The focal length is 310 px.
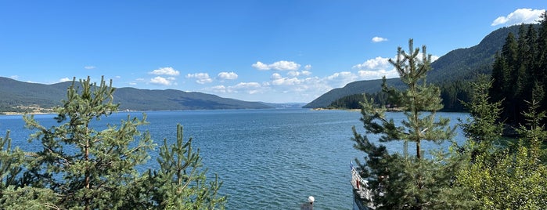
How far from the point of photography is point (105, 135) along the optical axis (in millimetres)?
11133

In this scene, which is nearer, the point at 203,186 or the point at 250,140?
the point at 203,186

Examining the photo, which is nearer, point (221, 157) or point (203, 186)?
point (203, 186)

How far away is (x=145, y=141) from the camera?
480 inches

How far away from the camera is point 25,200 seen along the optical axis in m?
9.58

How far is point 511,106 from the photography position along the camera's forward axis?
63.3 metres

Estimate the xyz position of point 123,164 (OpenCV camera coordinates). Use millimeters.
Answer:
(-5379, 2143, 11273)

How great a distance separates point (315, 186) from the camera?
97.3 ft

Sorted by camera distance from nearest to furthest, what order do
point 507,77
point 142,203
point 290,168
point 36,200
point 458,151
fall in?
point 36,200
point 142,203
point 458,151
point 290,168
point 507,77

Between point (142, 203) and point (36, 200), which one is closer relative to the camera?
point (36, 200)

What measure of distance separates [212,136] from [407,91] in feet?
233

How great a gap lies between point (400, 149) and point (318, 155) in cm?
1148

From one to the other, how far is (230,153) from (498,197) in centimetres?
4345

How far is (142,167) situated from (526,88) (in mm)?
68474

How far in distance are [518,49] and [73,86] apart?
8638 cm

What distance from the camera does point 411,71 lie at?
37.5 feet

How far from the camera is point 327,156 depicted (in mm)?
45469

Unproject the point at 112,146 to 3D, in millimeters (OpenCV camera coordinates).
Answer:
(-5787, 1503, 11305)

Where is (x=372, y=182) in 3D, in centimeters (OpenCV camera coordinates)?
(380, 300, 1215)

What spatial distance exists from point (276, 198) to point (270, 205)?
1692 mm

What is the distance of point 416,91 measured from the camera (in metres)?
11.5

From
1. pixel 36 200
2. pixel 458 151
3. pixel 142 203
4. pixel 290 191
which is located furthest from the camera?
pixel 290 191

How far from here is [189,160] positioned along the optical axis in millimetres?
11531
